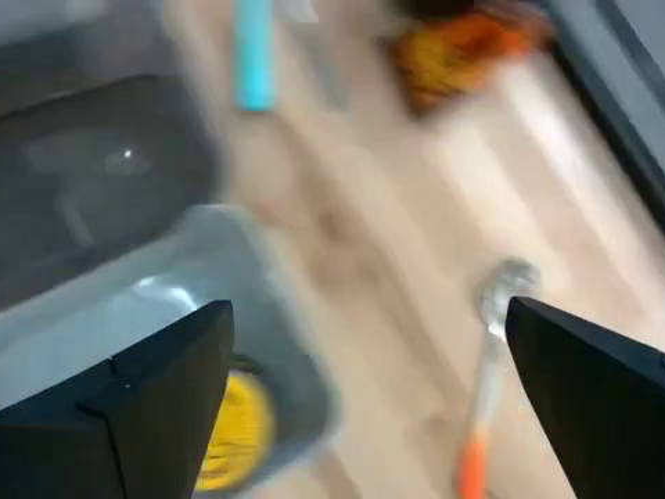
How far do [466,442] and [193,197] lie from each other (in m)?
0.26

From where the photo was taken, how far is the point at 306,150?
333 millimetres

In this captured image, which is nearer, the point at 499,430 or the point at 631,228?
the point at 499,430

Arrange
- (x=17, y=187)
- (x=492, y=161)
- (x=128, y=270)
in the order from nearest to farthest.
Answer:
(x=128, y=270)
(x=17, y=187)
(x=492, y=161)

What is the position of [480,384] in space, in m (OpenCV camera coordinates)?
(0.107, 0.097, 0.324)

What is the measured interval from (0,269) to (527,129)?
0.40 m

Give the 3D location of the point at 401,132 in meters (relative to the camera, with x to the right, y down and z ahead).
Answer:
(0.053, -0.090, 0.346)

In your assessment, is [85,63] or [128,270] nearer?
[128,270]

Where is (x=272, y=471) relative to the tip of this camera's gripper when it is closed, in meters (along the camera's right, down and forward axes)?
(-0.041, 0.090, 0.110)

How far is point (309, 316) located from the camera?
31.3 centimetres

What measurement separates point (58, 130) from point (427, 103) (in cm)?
26.5

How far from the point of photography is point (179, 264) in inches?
11.74

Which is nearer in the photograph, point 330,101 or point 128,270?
point 128,270

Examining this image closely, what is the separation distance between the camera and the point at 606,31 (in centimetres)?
39.7

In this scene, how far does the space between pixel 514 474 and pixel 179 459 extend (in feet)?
1.02

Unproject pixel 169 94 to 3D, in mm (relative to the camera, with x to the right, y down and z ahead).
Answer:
(-117, -111, 324)

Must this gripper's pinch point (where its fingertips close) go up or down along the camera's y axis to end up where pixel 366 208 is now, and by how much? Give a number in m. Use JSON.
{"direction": "up", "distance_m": 0.048}

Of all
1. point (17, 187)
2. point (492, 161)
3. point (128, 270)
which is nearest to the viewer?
point (128, 270)

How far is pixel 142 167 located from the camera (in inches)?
12.30

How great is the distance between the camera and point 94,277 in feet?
0.87

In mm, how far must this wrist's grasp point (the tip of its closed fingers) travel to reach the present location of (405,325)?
220

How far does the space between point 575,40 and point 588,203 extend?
0.454ft

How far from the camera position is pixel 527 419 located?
12.77 inches

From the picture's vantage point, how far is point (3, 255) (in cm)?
29.0

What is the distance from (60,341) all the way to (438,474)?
0.866ft

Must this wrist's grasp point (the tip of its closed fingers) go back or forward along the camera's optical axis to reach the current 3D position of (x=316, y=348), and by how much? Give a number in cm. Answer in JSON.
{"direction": "forward", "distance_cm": 20.1}

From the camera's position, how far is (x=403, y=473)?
1.003 feet
